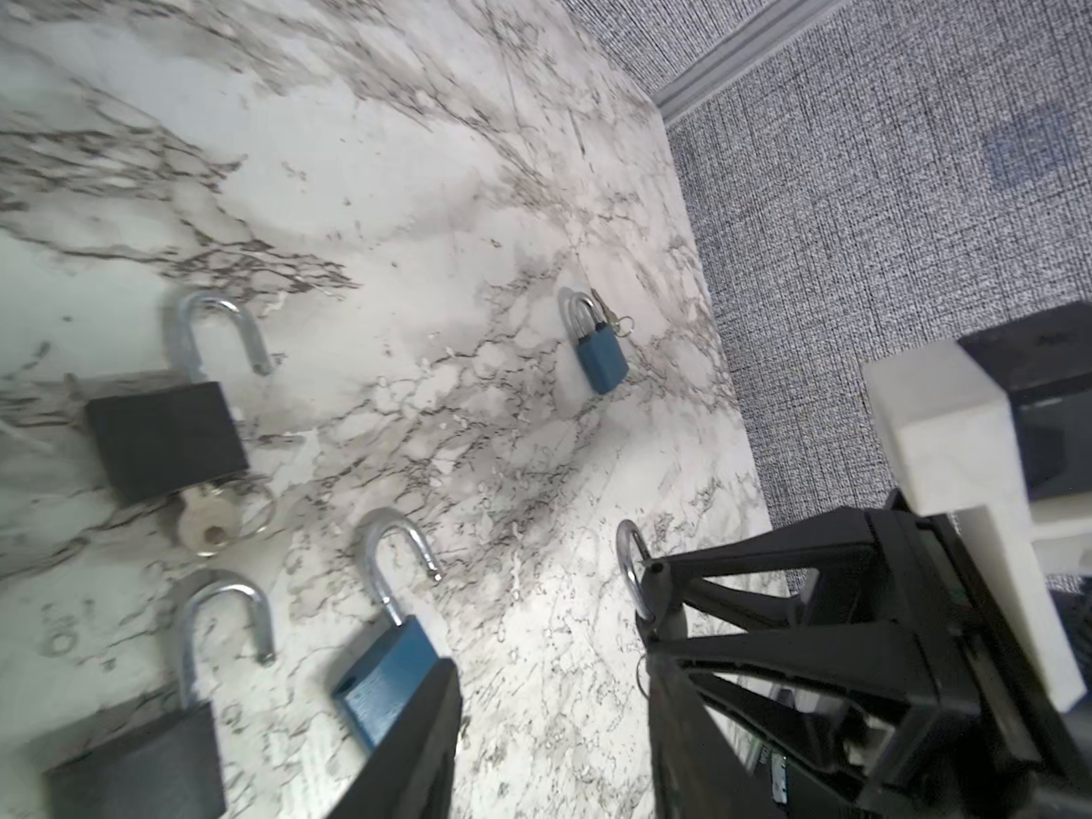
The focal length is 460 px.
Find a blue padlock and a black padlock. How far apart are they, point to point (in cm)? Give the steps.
Blue padlock: at (598, 342), depth ≈ 33.6 cm
Black padlock: at (166, 436), depth ≈ 13.2 cm
Gap in the image plane ≈ 15.6 cm
Depth gap = 33.6 - 13.2 = 20.4 cm
Straight-line distance = sqrt(gap in the image plane^2 + depth gap^2) = sqrt(15.6^2 + 20.4^2) = 25.7 cm
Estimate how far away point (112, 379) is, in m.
0.134
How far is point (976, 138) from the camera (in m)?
0.529
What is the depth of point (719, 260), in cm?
70.3
